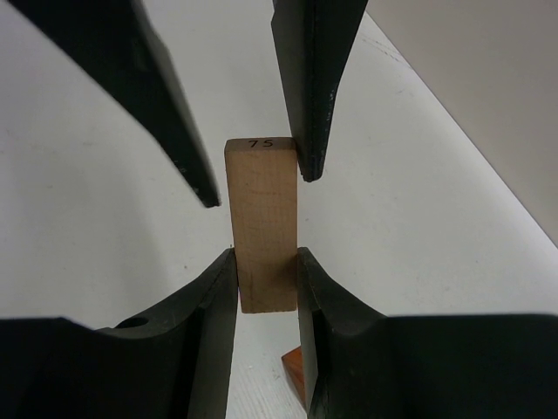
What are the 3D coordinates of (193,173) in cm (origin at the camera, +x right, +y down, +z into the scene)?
(-2.7, -1.2, 10.7)

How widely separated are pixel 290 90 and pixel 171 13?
0.525m

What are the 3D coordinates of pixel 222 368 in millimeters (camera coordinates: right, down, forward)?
(-17, 45, 98)

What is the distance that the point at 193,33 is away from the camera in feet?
1.694

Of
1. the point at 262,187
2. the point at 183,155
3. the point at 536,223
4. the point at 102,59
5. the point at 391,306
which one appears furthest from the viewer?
the point at 536,223

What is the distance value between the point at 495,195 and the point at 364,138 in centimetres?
21.0

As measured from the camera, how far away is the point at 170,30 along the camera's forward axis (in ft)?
1.665

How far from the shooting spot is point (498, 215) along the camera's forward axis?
47.9cm

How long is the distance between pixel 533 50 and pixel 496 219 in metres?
0.226

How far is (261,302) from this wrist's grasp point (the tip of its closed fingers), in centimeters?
2.0

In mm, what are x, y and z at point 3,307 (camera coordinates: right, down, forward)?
(-235, 81, 289)

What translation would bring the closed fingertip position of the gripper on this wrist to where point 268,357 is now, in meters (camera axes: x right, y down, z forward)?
(-0.007, 0.116, 0.171)

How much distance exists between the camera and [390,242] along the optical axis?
0.416m

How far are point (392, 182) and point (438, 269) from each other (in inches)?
4.98

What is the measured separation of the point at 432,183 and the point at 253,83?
0.291 m

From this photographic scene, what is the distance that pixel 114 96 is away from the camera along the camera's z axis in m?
0.080

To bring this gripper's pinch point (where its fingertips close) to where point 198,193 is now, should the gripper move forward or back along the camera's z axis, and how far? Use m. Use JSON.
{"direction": "back", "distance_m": 0.034}

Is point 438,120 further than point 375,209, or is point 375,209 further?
point 438,120

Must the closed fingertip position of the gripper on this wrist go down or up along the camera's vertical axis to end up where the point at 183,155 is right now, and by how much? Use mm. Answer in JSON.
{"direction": "up", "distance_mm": 36}

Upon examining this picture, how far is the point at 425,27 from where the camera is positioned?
1.880 feet

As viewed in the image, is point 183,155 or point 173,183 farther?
point 173,183

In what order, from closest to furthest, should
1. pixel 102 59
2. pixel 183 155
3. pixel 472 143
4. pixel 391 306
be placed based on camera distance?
1. pixel 102 59
2. pixel 183 155
3. pixel 391 306
4. pixel 472 143

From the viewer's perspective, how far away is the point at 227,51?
51.3cm

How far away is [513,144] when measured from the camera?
501 millimetres

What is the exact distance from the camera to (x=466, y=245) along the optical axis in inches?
17.33

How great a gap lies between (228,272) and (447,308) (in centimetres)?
35.4

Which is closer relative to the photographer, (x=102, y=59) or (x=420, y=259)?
(x=102, y=59)
